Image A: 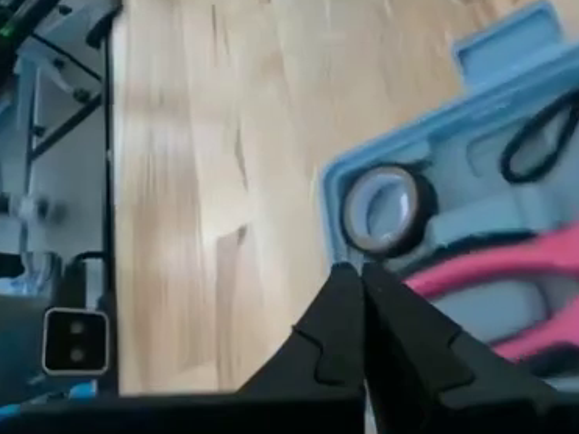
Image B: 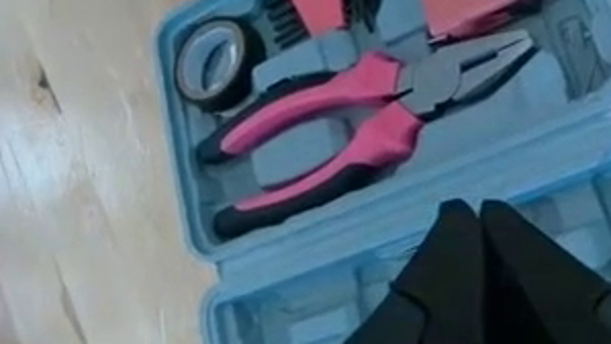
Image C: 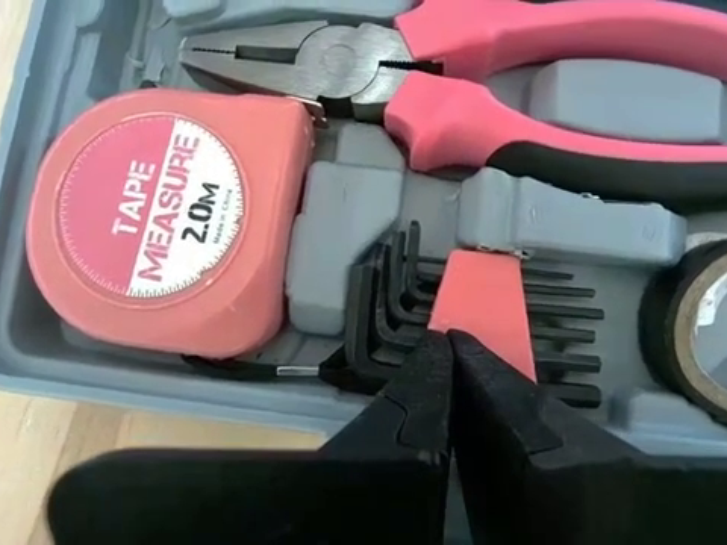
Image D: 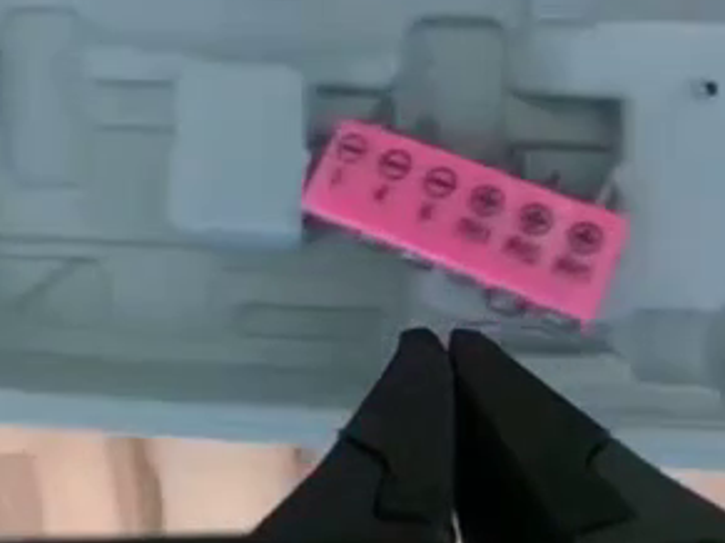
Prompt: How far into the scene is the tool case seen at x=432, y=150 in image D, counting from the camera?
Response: 12.9 centimetres.

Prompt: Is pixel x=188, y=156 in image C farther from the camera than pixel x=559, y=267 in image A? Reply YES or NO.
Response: NO.

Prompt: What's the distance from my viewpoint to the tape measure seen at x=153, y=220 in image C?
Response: 10.2 centimetres.

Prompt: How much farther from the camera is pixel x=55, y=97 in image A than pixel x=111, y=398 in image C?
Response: 223.1 centimetres.

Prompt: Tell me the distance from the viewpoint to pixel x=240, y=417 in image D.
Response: 13.2 centimetres.

